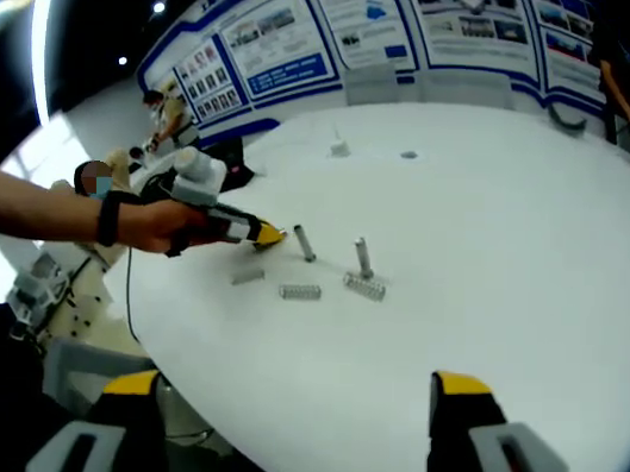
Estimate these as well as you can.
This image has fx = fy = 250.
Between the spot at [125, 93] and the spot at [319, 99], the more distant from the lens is the spot at [125, 93].
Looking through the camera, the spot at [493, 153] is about 17.4 in away.
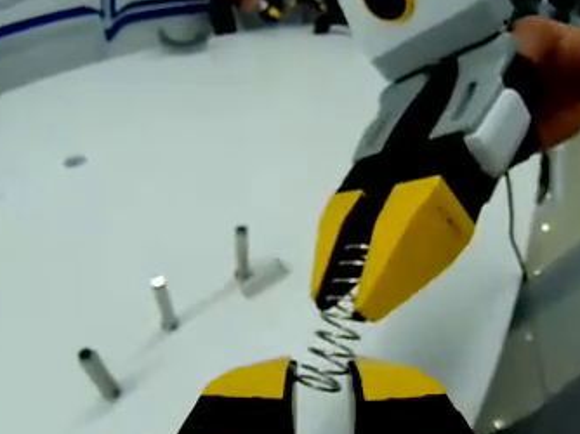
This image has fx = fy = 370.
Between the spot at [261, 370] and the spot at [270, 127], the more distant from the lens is the spot at [270, 127].
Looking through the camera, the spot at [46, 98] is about 28.1 in away.
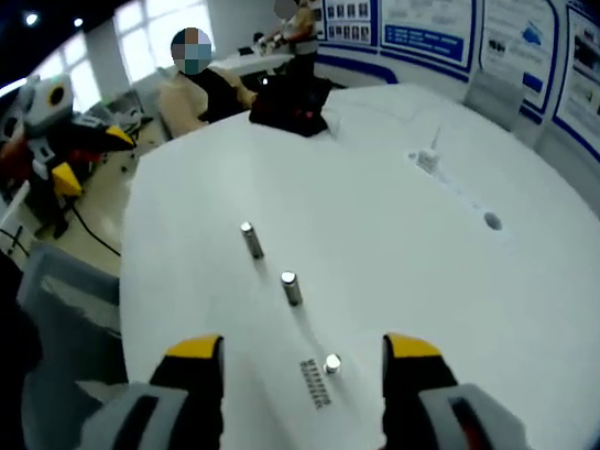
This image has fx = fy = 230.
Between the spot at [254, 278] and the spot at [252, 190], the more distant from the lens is the spot at [252, 190].
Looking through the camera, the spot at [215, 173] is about 17.4 in away.
